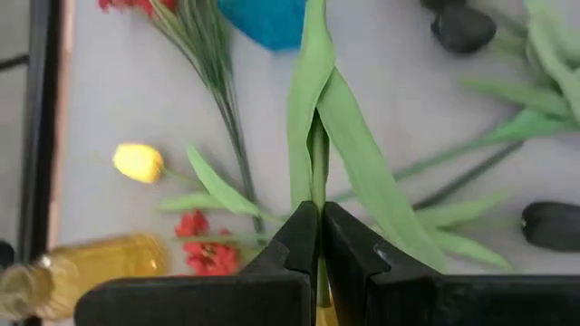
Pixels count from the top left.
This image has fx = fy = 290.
| the spot at (519, 33) camera range | 0.232 metres |
| the spot at (114, 127) z distance from camera | 0.341 metres |
| viewer distance to the spot at (309, 77) | 0.107 metres |
| nearer of the spot at (159, 232) and the spot at (101, 13) | The spot at (159, 232) |
| straight-line distance the spot at (101, 13) to the spot at (64, 16) | 0.063 metres |
